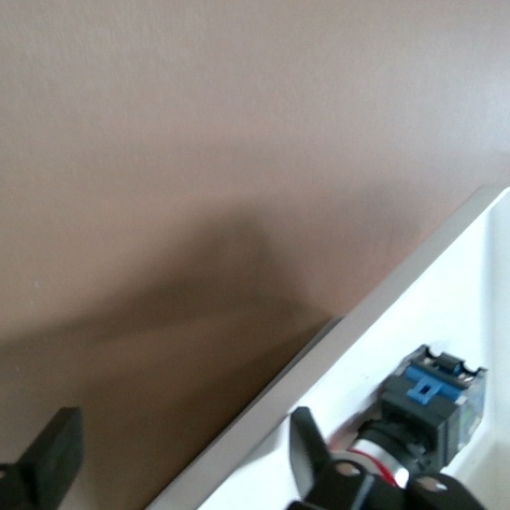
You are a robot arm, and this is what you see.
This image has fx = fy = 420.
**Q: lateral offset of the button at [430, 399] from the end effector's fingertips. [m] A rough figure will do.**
Right: 0.10 metres.

